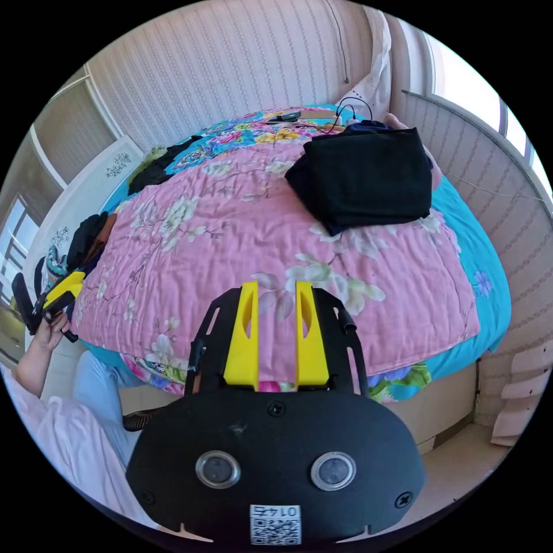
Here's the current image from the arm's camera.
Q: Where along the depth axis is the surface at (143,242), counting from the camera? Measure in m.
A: 0.465
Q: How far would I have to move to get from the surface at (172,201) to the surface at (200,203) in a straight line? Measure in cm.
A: 18.3
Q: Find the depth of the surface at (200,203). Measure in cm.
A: 45.8
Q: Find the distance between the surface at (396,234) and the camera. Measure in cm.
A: 28.7
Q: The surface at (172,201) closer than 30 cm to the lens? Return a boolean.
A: False
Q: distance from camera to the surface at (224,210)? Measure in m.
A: 0.412
